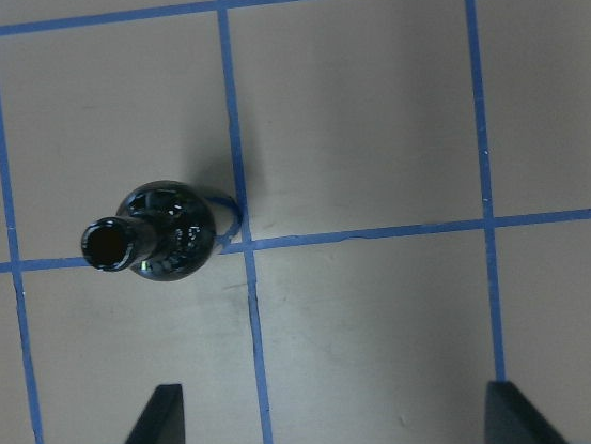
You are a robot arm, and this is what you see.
the spot at column 518, row 387 range from camera:
50.1 cm.
the spot at column 518, row 387 to the spot at column 570, row 106 straight line:
28.3 cm.
the spot at column 528, row 184 depth (from camera):
48.6 cm.
viewer distance to the spot at column 164, row 226:
31.5 cm.
the spot at column 362, row 211 distance from lens:
49.4 cm.
